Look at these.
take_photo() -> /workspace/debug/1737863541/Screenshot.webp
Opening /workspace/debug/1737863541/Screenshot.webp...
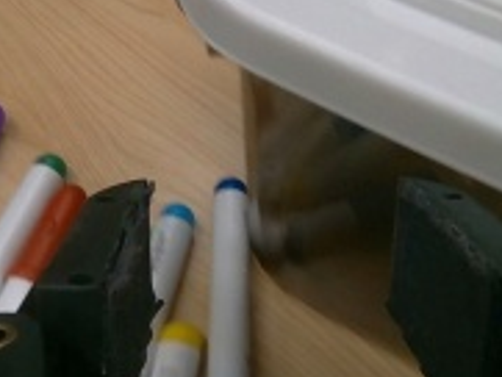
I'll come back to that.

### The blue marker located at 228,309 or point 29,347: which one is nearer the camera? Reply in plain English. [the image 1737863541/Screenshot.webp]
Point 29,347 is closest.

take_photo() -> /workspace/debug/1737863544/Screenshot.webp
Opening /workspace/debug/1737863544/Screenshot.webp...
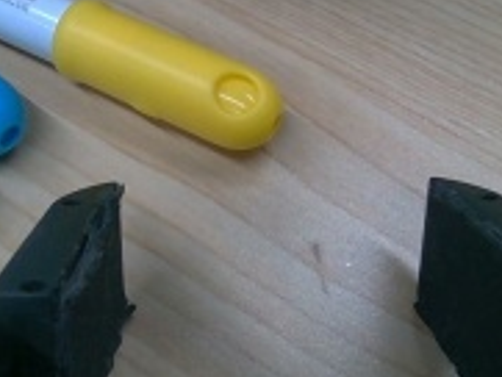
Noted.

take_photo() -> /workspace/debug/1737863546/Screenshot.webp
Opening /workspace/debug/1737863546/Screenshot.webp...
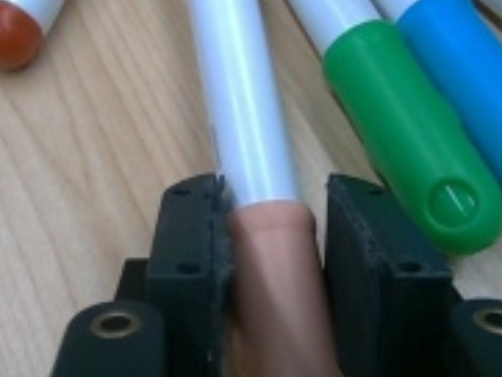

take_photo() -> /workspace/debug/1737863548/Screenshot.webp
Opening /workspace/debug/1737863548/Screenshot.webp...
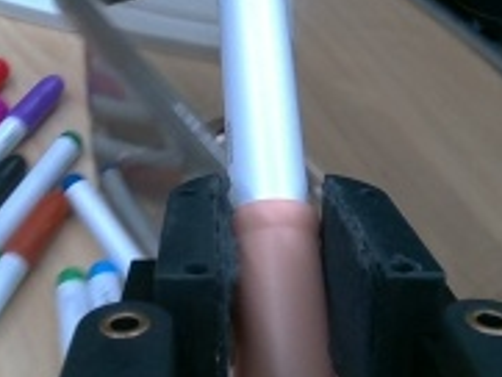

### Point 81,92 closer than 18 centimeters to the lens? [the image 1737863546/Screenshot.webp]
yes

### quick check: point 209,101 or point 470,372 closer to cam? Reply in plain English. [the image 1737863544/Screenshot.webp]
I'd say point 470,372.

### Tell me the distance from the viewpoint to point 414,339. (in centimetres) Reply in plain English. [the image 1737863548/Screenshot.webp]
About 7.4 centimeters from the camera.

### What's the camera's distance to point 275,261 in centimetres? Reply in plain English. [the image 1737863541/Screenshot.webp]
Approximately 22.2 centimeters.

